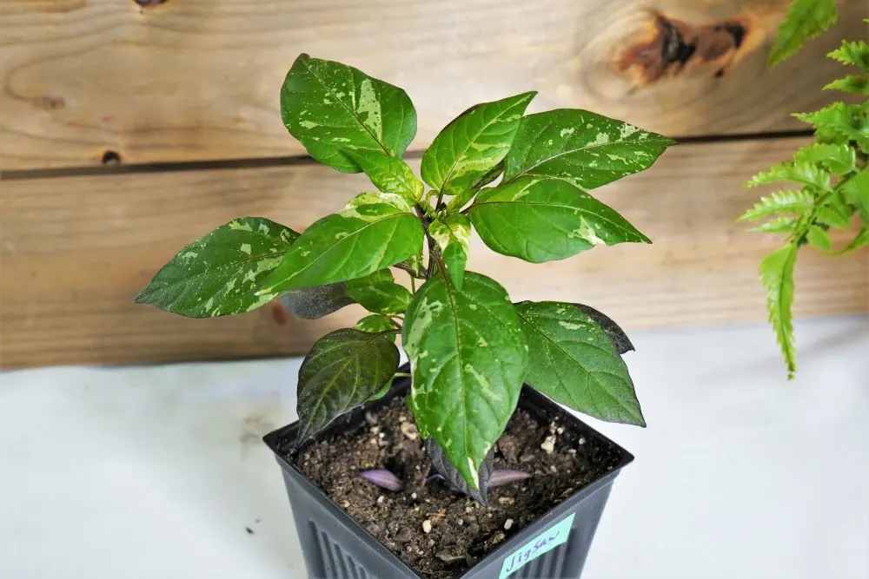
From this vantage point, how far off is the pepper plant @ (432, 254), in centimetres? 35.4cm
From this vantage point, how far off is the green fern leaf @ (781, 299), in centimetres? 46.5cm
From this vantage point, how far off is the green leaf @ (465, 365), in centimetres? 31.6cm
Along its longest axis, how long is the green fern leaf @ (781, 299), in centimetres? 5.2cm
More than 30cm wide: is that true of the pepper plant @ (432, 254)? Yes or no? no
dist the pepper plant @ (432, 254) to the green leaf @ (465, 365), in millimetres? 51mm
